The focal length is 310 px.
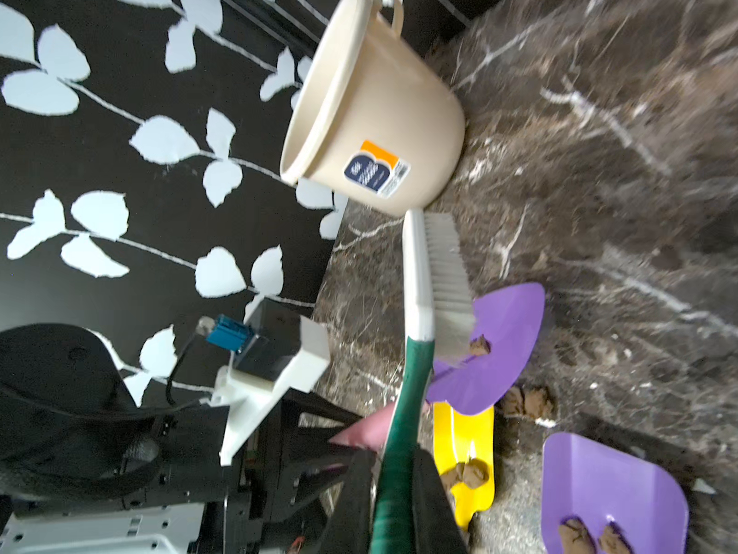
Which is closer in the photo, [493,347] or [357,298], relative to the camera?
[493,347]

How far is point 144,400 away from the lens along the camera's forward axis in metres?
0.636

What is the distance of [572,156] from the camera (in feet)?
0.860

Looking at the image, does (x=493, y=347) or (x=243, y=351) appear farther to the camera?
(x=493, y=347)

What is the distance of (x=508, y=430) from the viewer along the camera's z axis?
0.242 m

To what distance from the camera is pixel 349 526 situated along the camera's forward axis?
6.5 centimetres

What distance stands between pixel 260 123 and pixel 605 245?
26.65 inches

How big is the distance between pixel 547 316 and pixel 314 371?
187mm

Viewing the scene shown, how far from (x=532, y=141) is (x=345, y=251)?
1.333 ft

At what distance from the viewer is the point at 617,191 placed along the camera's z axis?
22.1 cm

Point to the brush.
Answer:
(446, 278)

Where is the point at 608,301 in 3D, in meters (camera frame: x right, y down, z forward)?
(0.168, 0.016, 0.206)

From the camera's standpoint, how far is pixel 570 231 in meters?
0.244

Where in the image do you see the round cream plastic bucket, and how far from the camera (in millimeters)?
(383, 111), 321 millimeters

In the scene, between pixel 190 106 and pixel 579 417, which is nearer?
pixel 579 417

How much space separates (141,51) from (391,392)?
0.695 metres

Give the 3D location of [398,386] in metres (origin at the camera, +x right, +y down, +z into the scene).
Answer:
(0.037, 0.126, 0.375)

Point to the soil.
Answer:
[479,345]

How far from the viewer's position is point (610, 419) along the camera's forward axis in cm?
18.6

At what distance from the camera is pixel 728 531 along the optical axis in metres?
0.134
